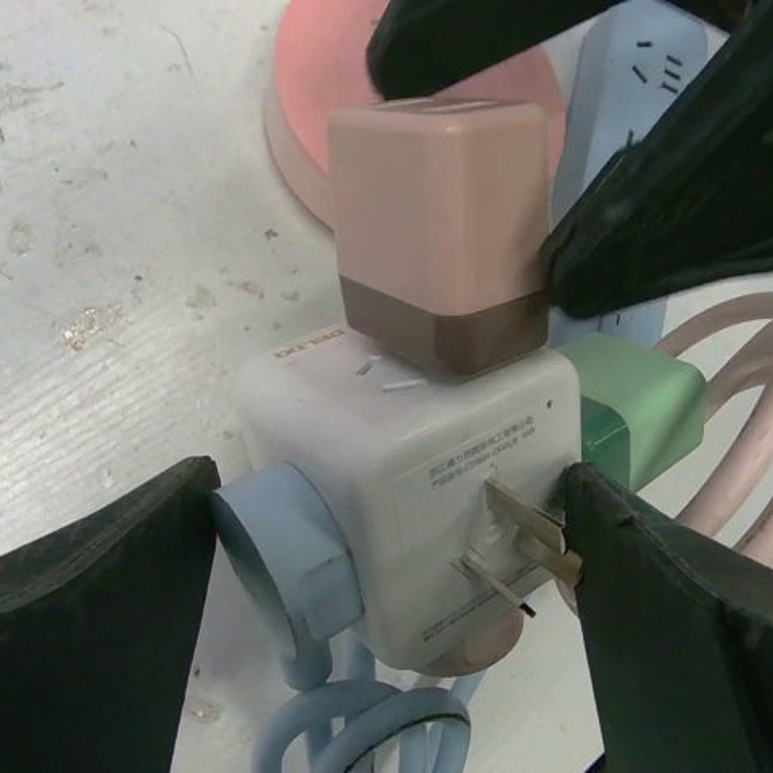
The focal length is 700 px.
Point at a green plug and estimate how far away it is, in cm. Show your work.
Position in the image: (640, 387)
Edges: (626, 341), (656, 476)
Size in the image = sqrt((656 - 626)**2 + (476 - 341)**2) = 138 px
Actual size ~ 3.5 cm
Distance from the camera = focal length * actual size / size in the image = 700 * 3.5 / 138 = 17.8 cm
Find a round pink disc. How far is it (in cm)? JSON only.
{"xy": [318, 84], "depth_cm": 21.8}
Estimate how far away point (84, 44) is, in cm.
22.4
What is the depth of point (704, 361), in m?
0.29
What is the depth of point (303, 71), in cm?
21.7
